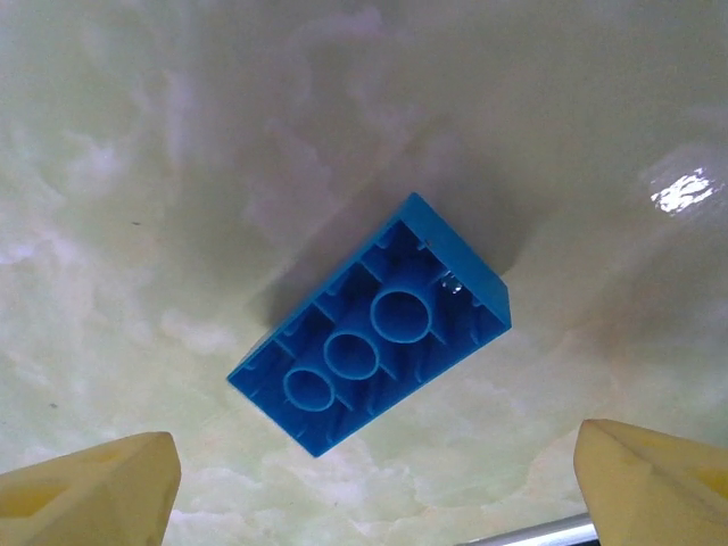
1. Which is further off, the surface at <349, 22> or the surface at <122, 148>?
the surface at <122, 148>
2. Which is further off, the surface at <193, 433> or the surface at <480, 165>?
the surface at <193, 433>
3. Which is further off, the surface at <14, 381> or the surface at <555, 297>?
the surface at <14, 381>
4. What's the depth of the surface at <451, 184> in this frame? A rough figure will do.
about 10 centimetres
5. need distance the surface at <349, 22> to the surface at <122, 148>
A rough figure will do.
about 7 centimetres
